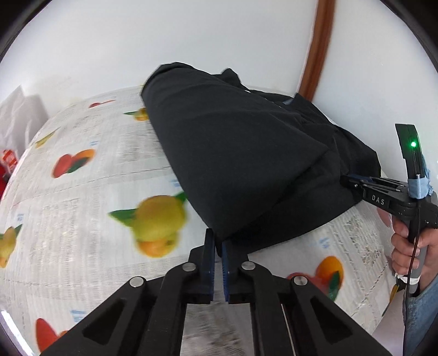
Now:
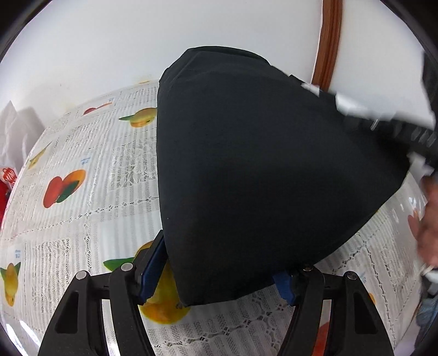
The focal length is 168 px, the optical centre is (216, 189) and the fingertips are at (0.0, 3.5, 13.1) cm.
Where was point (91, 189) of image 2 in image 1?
[100, 163]
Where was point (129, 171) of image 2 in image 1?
[134, 151]
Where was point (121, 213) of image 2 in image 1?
[127, 179]
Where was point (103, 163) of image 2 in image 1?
[110, 145]
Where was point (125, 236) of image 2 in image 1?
[130, 194]
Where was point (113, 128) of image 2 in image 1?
[118, 120]
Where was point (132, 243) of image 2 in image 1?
[135, 198]
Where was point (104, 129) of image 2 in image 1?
[110, 120]
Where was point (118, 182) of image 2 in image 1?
[124, 158]
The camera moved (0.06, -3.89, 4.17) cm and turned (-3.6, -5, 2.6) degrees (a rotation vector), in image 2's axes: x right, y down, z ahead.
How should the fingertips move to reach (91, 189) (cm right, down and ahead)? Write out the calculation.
In image 1: (100, 163)
Lens distortion: too large to triangulate
Depth ≈ 14.4 cm
Right of the camera ≈ -13.4 cm
Down from the camera ≈ 0.0 cm
Offset = (right, down, depth) − fingertips = (-13.4, 0.0, 14.4) − (0.0, 3.5, 13.1) = (-13.4, -3.5, 1.3) cm
Between the fingers? no
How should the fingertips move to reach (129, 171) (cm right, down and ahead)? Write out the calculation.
In image 1: (134, 151)
Lens distortion: too large to triangulate
Depth ≈ 16.2 cm
Right of the camera ≈ -9.3 cm
Down from the camera ≈ -1.9 cm
Offset = (right, down, depth) − fingertips = (-9.3, -1.9, 16.2) − (0.0, 3.5, 13.1) = (-9.3, -5.4, 3.1) cm
Between the fingers? no
